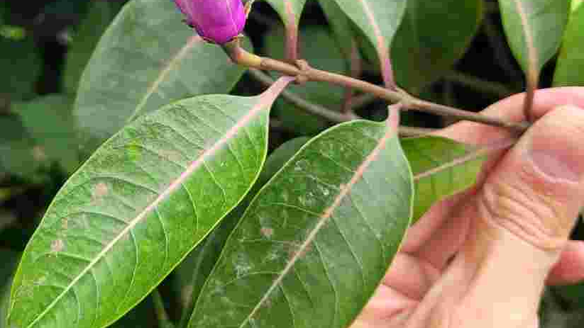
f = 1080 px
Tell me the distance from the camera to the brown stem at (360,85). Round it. Roughly 0.26 meters
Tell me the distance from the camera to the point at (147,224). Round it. Roughly 0.23 meters
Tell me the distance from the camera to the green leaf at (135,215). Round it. Roughly 0.23 meters
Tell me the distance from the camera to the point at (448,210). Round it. Roughly 0.35 meters
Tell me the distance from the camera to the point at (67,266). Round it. Roughly 0.22 meters
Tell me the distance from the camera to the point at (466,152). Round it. Roughly 0.28 meters
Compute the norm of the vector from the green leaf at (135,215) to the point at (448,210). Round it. Roughly 0.15 meters
